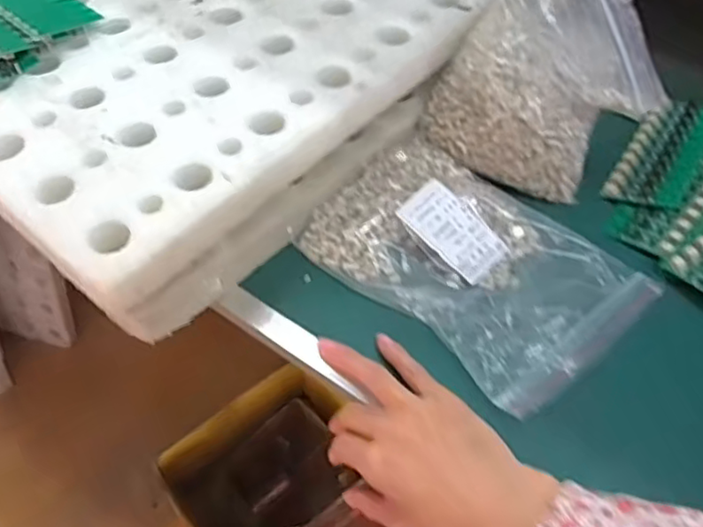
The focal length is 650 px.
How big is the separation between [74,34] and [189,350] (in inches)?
29.66

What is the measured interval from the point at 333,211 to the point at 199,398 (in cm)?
78.2

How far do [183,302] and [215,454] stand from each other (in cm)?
68.7

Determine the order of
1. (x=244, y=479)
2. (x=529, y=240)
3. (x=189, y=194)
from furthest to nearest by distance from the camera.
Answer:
(x=244, y=479)
(x=529, y=240)
(x=189, y=194)

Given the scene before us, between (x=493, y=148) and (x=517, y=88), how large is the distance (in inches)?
1.89

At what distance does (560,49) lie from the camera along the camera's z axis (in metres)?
0.507

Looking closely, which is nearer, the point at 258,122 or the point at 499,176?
the point at 258,122

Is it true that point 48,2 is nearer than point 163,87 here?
No

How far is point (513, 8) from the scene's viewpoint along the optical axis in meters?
0.510

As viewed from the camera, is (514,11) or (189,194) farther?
(514,11)

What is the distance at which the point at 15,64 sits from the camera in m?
0.500

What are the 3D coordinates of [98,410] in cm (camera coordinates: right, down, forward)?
(-44.8, 26.1, 112.1)

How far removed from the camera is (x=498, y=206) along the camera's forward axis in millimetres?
533

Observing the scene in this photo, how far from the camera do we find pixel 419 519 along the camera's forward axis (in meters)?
0.379

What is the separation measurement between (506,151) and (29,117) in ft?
1.199

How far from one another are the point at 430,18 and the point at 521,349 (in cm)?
28.7

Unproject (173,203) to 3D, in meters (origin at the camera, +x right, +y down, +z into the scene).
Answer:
(-0.115, -0.039, 0.417)

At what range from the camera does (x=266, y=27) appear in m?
0.535

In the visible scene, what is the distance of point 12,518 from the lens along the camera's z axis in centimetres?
105.9

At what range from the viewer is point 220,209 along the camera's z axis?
0.420 metres

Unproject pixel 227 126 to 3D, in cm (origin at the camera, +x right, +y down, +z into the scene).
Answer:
(-8.9, -9.9, 46.4)

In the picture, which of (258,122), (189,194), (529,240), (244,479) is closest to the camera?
(189,194)

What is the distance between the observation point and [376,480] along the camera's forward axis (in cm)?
39.0
